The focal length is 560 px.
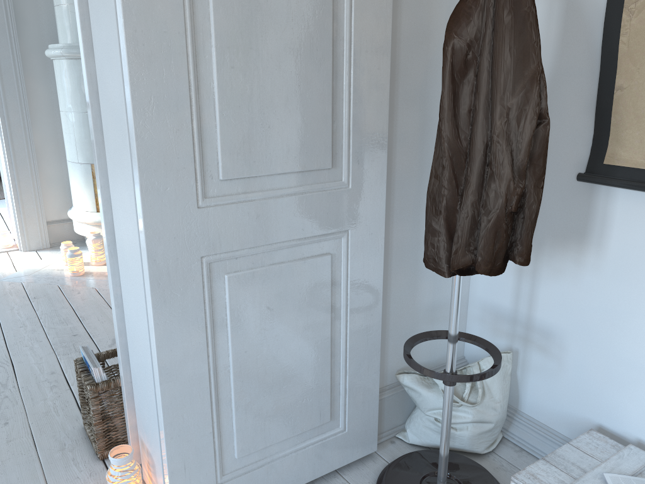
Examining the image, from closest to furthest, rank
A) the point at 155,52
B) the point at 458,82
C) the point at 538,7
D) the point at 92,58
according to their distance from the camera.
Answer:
the point at 155,52 < the point at 458,82 < the point at 92,58 < the point at 538,7

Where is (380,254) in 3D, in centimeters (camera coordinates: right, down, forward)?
(16, 1, 157)

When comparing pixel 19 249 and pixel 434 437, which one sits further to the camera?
pixel 19 249

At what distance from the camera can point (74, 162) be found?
3.59 meters

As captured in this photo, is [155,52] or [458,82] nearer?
[155,52]

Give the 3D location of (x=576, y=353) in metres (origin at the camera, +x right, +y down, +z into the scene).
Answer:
(0.76, 0.30, 1.67)

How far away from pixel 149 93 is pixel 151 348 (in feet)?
1.86

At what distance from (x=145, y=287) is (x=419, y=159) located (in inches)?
35.2

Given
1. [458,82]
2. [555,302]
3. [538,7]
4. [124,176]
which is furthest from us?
[555,302]

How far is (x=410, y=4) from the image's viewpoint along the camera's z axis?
1.52m

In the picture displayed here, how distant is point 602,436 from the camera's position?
5.11 feet

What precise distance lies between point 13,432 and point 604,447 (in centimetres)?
186

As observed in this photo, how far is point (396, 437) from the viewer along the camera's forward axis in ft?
6.17

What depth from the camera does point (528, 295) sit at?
1774mm

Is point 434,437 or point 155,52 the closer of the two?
point 155,52

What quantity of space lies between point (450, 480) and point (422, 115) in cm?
107

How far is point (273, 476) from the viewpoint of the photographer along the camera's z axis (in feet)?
5.11

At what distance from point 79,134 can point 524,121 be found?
121 inches

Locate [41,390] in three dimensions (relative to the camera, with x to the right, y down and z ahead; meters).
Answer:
(-1.09, 0.53, 2.16)

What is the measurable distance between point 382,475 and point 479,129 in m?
1.05

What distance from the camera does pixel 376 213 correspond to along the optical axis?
1530mm

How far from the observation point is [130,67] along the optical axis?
1.08m

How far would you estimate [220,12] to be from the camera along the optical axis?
45.3 inches
